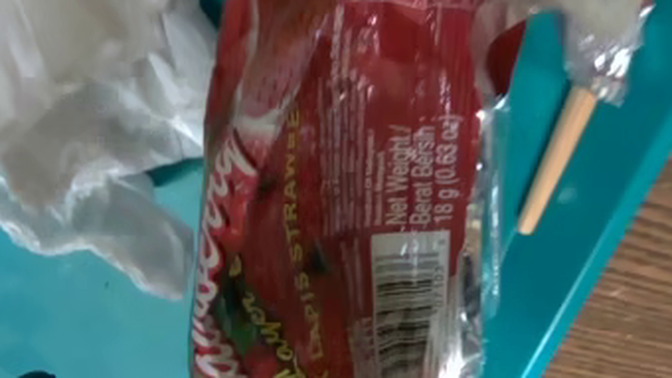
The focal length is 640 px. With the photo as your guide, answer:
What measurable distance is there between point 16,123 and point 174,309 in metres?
0.088

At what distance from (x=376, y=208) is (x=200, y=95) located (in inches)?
1.54

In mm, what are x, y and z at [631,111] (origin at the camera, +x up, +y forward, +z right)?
(16, 127, 60)

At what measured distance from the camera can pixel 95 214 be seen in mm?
121

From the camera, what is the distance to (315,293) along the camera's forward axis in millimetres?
110

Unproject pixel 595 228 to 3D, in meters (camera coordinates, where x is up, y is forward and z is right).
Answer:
(-0.009, 0.137, 0.057)

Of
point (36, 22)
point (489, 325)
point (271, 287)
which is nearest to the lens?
point (36, 22)

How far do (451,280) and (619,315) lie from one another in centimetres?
7.1

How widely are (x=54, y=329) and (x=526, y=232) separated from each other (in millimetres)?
119

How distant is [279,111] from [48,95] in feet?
0.095

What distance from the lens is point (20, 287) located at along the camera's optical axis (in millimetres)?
157

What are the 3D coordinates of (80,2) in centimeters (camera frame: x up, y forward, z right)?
(2.3, 8.2, -3.2)

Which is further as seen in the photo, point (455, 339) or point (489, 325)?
point (489, 325)

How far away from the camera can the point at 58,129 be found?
0.356ft

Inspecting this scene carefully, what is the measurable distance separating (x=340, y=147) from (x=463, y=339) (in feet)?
0.173

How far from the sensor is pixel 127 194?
12.7 cm

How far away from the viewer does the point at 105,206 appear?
12.3 cm

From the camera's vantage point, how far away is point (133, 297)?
6.31 inches

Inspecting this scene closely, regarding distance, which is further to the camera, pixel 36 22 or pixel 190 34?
pixel 190 34

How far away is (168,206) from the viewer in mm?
139

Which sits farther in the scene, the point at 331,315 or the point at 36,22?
the point at 331,315

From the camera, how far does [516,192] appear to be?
146 millimetres

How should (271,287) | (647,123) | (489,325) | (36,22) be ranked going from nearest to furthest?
(36,22)
(271,287)
(647,123)
(489,325)
